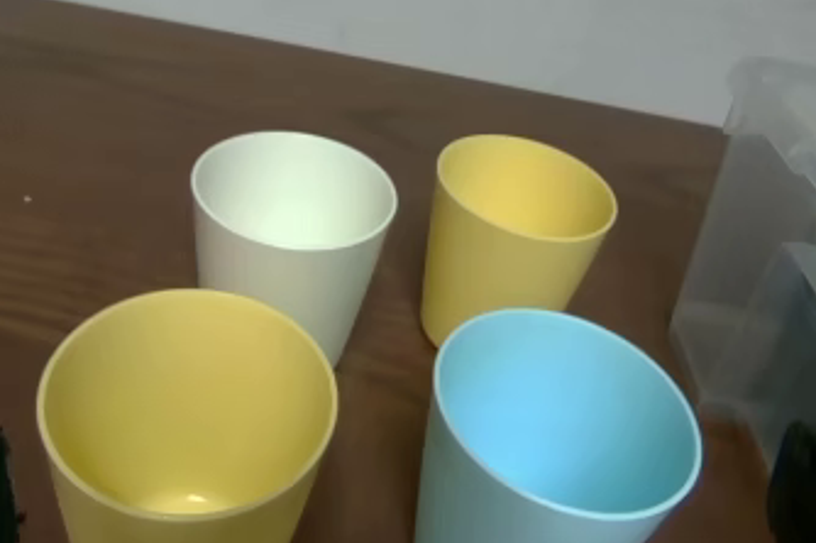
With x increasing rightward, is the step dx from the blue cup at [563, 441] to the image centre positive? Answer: No
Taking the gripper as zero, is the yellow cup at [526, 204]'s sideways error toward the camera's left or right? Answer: Right
